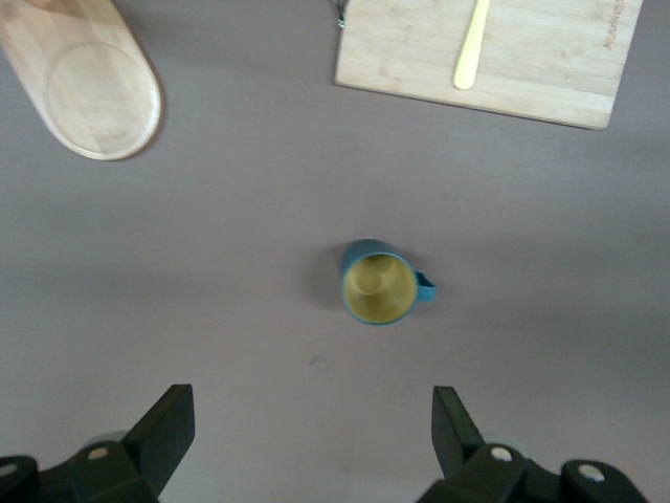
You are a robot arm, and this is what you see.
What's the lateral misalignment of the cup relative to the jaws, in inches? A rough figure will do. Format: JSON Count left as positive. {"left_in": -3}
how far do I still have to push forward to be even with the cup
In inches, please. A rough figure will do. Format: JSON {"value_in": 14}
